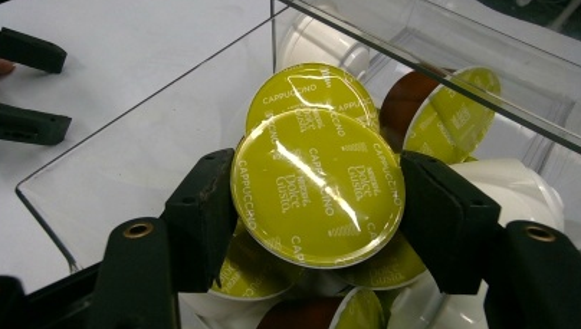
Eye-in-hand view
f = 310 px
sensor-to-point at (268, 252) distance (mm): 99
Euclidean the point at (502, 142)–the point at (268, 252) (mm): 208
camera range to the point at (502, 142) (mm): 224
estimated 3D distance, the point at (32, 39) to the point at (272, 217) (mm): 270
distance the point at (38, 78) to the point at (243, 252) (mm): 271
depth at the point at (387, 288) (mm): 96
